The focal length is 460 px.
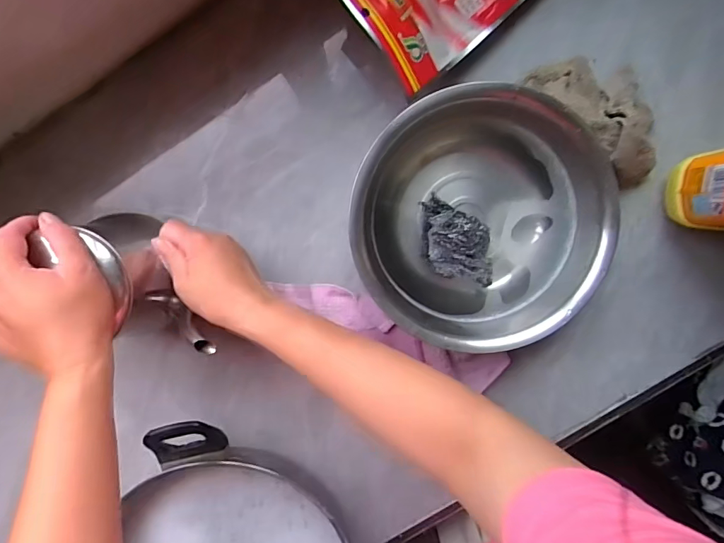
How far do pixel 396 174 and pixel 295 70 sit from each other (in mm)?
150

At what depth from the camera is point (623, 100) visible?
442mm

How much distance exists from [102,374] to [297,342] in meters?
0.14

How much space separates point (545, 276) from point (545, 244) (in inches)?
1.26

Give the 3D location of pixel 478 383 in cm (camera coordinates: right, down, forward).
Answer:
(12.6, 12.1, 49.8)

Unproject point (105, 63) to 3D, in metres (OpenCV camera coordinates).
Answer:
(-0.249, -0.201, 0.446)

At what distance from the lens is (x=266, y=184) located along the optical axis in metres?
0.49

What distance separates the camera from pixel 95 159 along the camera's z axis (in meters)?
0.48

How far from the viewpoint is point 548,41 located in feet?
1.49

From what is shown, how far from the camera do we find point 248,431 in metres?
0.52

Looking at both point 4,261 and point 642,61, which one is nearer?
point 4,261

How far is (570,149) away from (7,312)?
1.548 feet

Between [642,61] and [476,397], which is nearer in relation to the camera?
[476,397]

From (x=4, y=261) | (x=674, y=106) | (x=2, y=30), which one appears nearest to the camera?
(x=4, y=261)

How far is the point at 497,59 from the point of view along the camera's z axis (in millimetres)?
444

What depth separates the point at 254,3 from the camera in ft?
1.51

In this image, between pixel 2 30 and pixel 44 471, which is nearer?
pixel 44 471

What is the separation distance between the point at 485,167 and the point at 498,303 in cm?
14.1

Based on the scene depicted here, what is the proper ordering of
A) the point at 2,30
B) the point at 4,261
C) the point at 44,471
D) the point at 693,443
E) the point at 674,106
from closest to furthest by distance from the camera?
the point at 44,471 < the point at 4,261 < the point at 2,30 < the point at 674,106 < the point at 693,443

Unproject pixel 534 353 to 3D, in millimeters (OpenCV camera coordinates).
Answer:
(187, 89, 498)

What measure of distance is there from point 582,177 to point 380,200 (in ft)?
0.62

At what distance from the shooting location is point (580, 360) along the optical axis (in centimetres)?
49.6

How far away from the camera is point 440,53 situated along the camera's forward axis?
434mm
